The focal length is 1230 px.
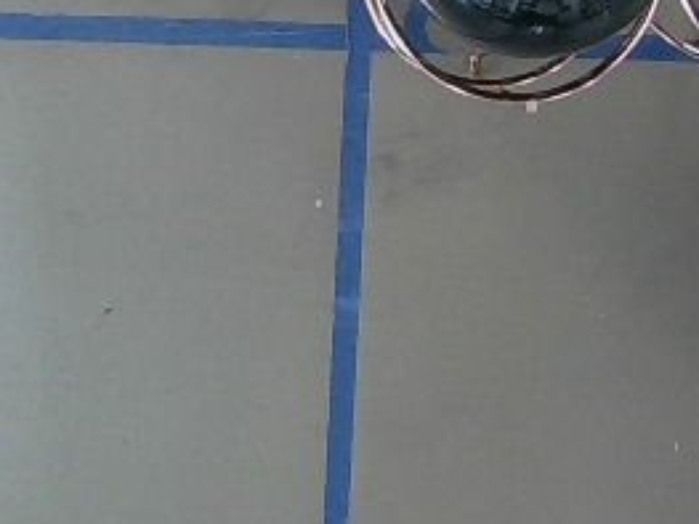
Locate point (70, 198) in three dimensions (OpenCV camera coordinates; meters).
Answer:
(-0.107, -0.025, 0.471)

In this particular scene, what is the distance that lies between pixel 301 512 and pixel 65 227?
0.478 ft

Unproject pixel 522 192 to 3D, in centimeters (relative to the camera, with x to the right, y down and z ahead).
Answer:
(6.6, -2.7, 47.2)

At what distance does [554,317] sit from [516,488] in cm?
7.0

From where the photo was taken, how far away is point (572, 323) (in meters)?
0.484

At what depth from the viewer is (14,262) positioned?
0.476 metres

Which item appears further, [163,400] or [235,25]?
[163,400]

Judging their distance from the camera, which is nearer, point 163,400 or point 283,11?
point 283,11

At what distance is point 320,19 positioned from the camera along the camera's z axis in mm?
457

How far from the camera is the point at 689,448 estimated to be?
0.496 m

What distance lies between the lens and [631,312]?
0.484m

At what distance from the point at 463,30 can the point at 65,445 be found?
0.265m

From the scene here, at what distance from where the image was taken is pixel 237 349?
0.485m

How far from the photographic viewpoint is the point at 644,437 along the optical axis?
49.5 centimetres

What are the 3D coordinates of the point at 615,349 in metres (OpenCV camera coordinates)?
(0.104, 0.034, 0.487)

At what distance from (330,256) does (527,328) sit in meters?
0.082

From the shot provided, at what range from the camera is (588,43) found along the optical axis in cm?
30.6

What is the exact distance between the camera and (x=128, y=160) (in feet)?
1.535

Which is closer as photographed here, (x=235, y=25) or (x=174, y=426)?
(x=235, y=25)

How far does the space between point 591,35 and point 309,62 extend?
17.8cm

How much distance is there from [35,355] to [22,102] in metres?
0.099
